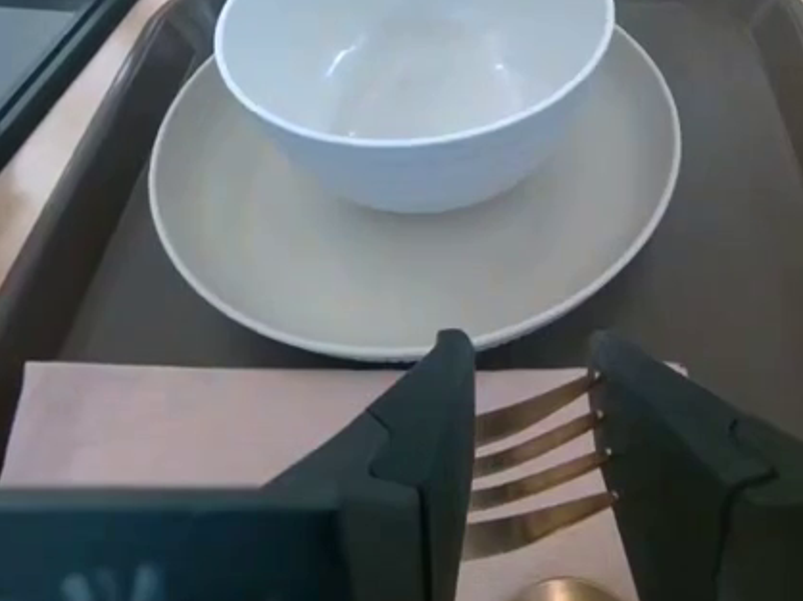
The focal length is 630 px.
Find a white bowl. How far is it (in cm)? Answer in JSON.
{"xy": [415, 52], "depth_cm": 28.9}
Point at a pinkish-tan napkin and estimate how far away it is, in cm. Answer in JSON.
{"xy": [146, 421], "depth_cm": 22.2}
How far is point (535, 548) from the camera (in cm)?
19.0
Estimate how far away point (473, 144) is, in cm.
19.6
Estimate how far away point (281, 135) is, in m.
0.204
